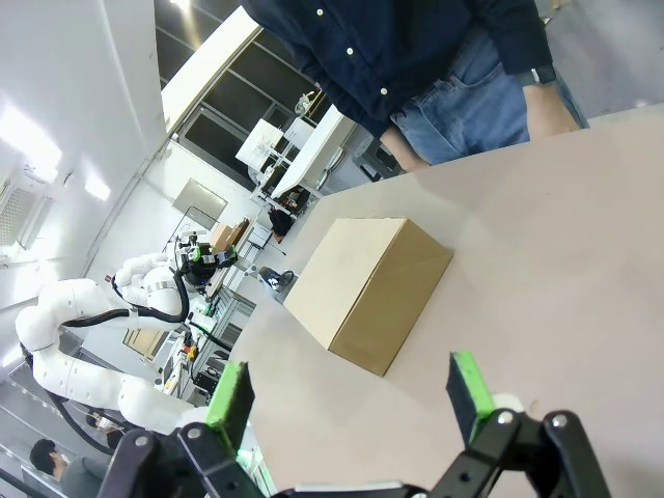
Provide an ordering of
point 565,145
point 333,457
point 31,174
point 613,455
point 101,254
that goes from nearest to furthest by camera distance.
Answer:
point 613,455
point 565,145
point 333,457
point 31,174
point 101,254

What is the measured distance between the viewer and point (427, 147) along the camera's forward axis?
70.9 cm

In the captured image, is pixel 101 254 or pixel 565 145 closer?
pixel 565 145

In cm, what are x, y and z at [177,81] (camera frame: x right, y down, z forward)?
(-264.9, -303.5, 559.9)

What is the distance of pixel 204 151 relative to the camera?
608.3 centimetres

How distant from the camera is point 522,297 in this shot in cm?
33.1

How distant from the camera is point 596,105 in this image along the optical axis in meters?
1.387

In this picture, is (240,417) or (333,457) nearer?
(240,417)

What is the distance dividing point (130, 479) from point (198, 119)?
684.8 centimetres

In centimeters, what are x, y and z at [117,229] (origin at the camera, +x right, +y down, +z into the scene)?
(-355.7, -46.4, 553.4)

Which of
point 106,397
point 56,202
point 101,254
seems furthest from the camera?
point 101,254

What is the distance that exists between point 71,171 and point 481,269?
3864mm

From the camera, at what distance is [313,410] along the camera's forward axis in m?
0.535

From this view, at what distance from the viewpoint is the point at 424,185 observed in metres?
0.636

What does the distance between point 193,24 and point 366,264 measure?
701.6 centimetres

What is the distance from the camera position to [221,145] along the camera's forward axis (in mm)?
6182

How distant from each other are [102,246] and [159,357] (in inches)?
134.26

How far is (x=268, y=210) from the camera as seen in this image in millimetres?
5705

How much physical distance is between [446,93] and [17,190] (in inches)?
118.26

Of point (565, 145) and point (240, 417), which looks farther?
point (565, 145)

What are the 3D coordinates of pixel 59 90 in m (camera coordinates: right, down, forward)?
(-1.954, -1.199, 1.995)

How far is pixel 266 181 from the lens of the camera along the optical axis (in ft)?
16.486

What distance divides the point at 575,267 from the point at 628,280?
6.0cm
